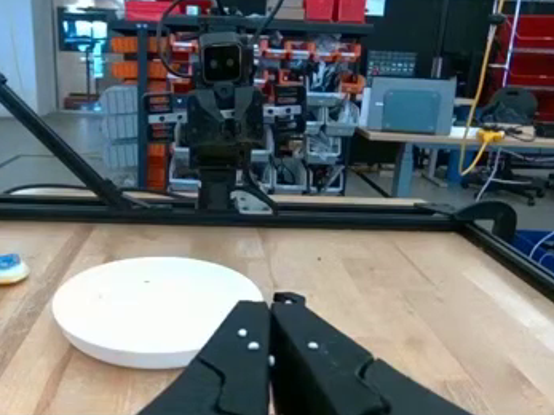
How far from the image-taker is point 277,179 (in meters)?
2.395

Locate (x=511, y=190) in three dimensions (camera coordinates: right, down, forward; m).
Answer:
(1.718, -0.120, 4.053)

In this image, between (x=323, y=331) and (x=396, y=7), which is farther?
(x=396, y=7)

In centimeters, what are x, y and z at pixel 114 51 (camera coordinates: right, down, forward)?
(-87.4, -83.1, 269.7)

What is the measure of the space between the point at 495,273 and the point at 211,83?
414mm

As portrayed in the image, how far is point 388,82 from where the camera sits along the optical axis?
2.296 metres

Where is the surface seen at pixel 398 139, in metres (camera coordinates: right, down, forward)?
(0.495, -0.281, 2.238)

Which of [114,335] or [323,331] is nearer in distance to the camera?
[323,331]

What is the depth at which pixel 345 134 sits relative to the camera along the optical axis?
2308 mm

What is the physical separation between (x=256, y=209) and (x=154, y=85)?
79.75 inches

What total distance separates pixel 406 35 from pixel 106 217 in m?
3.733

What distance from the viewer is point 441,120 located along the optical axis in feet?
7.652

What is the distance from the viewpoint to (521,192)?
4.082 meters

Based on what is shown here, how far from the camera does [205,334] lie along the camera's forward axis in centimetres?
45.1

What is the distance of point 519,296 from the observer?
600 mm

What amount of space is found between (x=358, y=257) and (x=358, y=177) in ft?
10.244

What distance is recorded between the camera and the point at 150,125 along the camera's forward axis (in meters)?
2.581

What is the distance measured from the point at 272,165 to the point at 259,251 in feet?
5.076

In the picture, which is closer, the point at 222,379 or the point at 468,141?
the point at 222,379

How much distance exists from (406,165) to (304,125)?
628 millimetres

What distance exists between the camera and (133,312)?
1.580ft

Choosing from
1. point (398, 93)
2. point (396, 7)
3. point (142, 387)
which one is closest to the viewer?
point (142, 387)

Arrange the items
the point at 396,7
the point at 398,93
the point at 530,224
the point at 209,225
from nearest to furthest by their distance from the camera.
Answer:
the point at 209,225 → the point at 398,93 → the point at 530,224 → the point at 396,7
